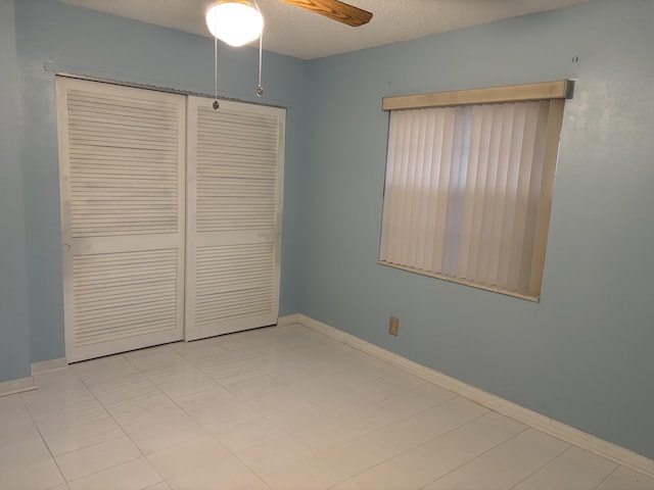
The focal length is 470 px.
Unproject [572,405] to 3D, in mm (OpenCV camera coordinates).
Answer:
(1348, 883, 2557)

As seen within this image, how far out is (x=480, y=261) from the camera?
2.95 metres

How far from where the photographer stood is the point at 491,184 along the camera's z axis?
2857 millimetres

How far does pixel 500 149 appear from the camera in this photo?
2795 millimetres

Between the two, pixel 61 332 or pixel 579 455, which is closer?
pixel 579 455

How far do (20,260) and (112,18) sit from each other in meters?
1.64

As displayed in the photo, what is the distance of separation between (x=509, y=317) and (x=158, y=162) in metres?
2.62

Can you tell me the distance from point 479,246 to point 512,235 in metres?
0.23

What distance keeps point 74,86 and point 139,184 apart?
0.74 metres

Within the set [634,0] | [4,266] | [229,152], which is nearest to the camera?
[634,0]

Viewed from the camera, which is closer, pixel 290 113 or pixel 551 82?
pixel 551 82

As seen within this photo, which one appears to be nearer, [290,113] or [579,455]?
[579,455]

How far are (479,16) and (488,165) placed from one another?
0.86 m

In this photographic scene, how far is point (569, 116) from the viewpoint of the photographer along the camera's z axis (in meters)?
2.49

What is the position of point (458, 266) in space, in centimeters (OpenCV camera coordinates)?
(87, 15, 308)

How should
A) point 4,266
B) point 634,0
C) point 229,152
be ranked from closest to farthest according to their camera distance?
point 634,0 < point 4,266 < point 229,152

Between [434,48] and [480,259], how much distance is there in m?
1.43

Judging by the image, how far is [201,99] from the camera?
351 cm

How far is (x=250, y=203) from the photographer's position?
3.93 metres

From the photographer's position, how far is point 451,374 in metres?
3.13

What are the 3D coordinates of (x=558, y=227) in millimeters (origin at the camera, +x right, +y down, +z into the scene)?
(1269, -98, 2555)

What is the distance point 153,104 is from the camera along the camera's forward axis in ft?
10.9

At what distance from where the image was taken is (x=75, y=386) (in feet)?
9.53
